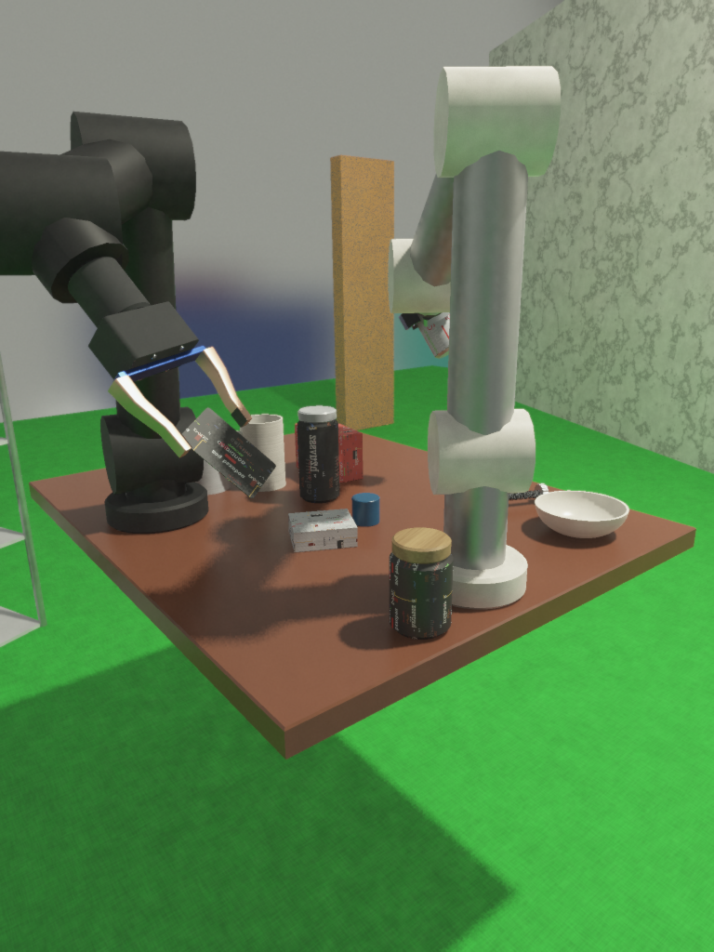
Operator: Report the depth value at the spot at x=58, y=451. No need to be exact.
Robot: Approx. 149 inches
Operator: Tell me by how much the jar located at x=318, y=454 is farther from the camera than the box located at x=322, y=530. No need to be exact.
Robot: Approx. 6 inches
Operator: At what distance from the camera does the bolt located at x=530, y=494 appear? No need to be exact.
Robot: Approx. 38 inches
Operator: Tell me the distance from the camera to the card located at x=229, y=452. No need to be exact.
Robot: Approx. 24 inches
